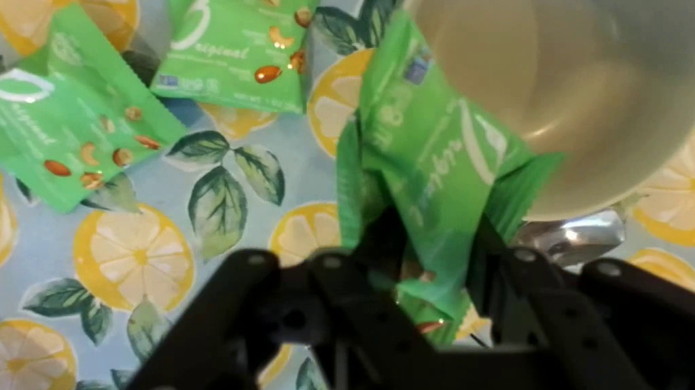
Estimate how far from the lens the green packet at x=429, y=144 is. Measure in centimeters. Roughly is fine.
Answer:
14
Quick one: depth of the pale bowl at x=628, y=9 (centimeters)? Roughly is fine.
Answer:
25
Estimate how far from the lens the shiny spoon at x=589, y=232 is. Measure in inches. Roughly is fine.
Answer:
11
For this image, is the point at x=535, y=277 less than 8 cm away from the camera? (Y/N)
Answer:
N.
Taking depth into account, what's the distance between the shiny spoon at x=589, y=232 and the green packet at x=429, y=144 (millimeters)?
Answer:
176
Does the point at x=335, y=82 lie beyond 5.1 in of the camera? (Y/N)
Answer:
Y.
